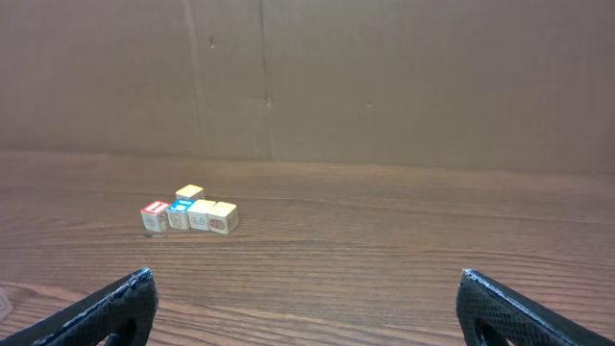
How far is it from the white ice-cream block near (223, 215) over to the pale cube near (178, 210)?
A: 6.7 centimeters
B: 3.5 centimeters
A
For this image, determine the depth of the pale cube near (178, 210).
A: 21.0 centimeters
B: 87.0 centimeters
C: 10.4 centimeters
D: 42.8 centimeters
D
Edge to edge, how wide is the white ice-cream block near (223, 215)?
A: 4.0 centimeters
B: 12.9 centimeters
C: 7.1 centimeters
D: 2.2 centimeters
A
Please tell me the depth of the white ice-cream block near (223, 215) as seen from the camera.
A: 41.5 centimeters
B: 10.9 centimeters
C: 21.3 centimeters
A
